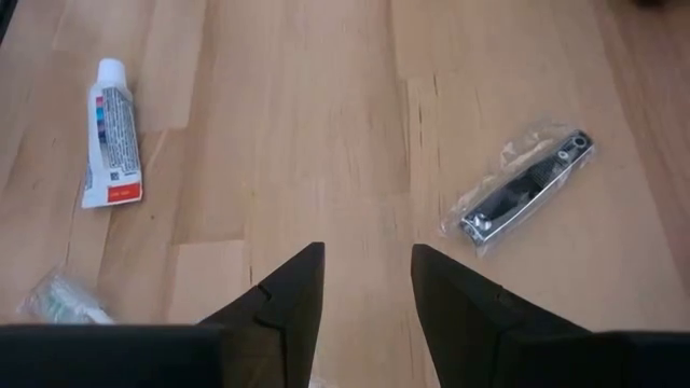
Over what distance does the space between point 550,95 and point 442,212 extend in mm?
88

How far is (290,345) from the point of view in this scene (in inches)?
2.52

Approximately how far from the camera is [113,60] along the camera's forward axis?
0.235 meters

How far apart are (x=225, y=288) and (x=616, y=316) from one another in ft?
0.598

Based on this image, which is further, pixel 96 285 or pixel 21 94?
pixel 21 94

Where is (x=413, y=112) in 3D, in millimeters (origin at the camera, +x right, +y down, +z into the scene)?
(40, -48, 198)

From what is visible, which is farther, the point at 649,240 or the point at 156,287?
the point at 156,287

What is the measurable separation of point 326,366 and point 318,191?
88mm

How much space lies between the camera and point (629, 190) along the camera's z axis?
0.162m

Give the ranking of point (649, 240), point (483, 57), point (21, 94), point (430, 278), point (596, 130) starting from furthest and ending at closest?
point (21, 94) > point (483, 57) > point (596, 130) > point (649, 240) > point (430, 278)

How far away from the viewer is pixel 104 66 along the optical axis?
0.233 metres

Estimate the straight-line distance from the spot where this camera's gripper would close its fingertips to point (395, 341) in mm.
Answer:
72

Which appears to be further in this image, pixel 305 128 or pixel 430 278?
pixel 305 128

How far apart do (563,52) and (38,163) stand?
345 mm

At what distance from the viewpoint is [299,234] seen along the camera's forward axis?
187mm

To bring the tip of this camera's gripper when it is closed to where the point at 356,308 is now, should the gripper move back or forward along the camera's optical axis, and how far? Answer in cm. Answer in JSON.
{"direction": "forward", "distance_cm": 6.0}

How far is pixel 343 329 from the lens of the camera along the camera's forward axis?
0.167 meters

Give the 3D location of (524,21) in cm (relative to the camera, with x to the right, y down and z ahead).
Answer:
(10.7, -10.3, 20.4)

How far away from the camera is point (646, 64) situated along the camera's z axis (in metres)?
0.181

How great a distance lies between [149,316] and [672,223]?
0.260 meters

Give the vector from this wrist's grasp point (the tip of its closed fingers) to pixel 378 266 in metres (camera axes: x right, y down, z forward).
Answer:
(0.008, 0.016, 0.064)

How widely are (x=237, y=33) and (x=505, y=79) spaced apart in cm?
18.0

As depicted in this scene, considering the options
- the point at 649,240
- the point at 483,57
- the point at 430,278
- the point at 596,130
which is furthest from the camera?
the point at 483,57

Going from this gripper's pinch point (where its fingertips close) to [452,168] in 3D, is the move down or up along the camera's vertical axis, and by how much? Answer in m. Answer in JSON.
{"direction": "up", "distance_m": 0.033}

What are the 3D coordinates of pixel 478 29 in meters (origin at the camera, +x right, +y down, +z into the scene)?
(0.081, -0.100, 0.208)

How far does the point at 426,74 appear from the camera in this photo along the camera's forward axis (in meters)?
0.205

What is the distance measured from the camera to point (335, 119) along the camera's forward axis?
20.7cm
